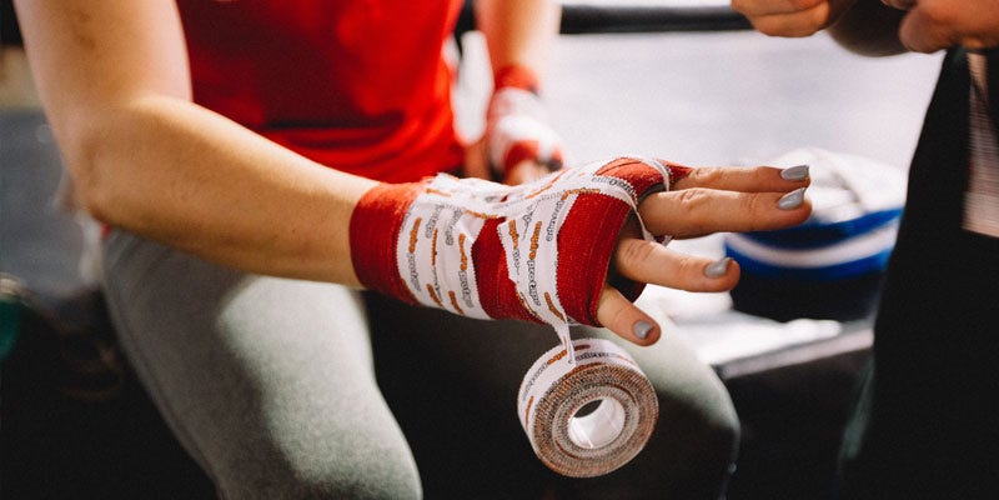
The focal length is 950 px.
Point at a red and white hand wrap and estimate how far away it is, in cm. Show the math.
Pixel: (505, 240)
Edge pixels: (352, 258), (687, 170)
Size in pixels = √((687 - 352)² + (258 - 170)²) = 346 px
Actual size ≈ 16.5 cm
Distance = focal length × actual size / size in pixels = 950 × 16.5 / 346 = 45.3 cm
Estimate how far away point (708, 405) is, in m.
0.616
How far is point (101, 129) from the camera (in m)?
0.507
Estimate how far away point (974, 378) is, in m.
0.509
